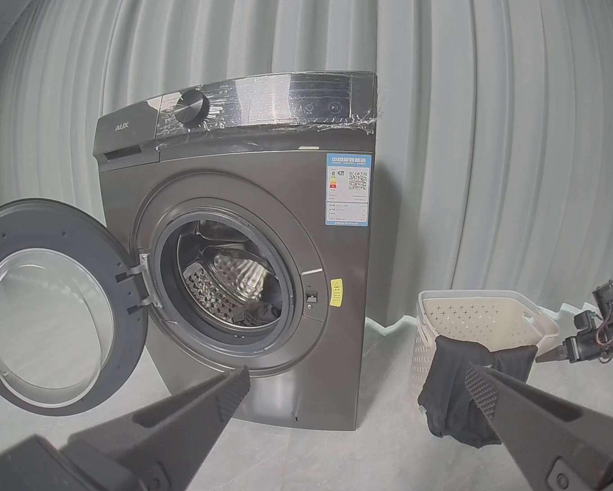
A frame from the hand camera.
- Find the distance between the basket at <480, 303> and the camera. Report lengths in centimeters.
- Somewhere near 60.3cm.
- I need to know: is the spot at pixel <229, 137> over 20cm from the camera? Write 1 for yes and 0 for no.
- 1
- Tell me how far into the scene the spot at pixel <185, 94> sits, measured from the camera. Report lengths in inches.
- 13.4in or so.
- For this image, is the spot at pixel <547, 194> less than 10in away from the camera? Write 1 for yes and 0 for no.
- 0
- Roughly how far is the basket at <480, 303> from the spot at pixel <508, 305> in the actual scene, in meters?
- That's roughly 0.108m.
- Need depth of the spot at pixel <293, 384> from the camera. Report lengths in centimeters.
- It's about 50.3cm away.
